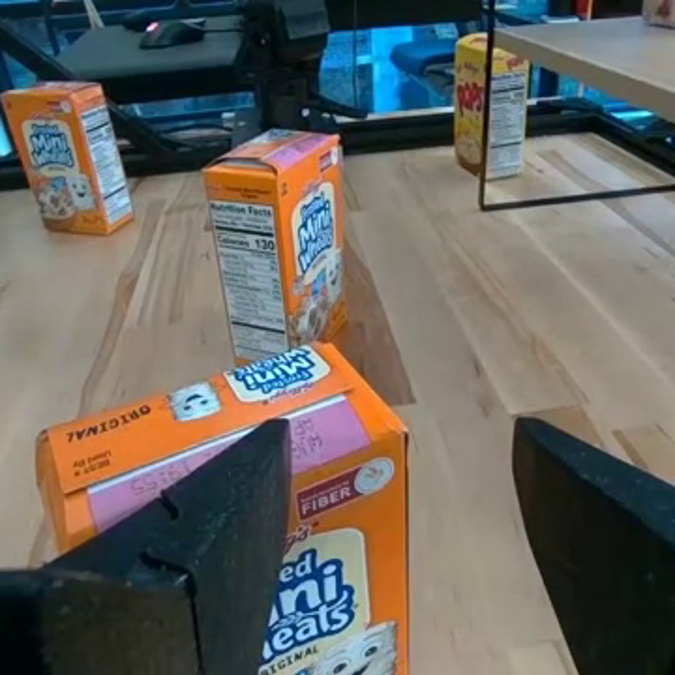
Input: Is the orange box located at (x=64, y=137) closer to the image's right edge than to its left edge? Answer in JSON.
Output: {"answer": "no"}
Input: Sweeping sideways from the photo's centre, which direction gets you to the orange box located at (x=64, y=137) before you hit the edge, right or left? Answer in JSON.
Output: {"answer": "left"}
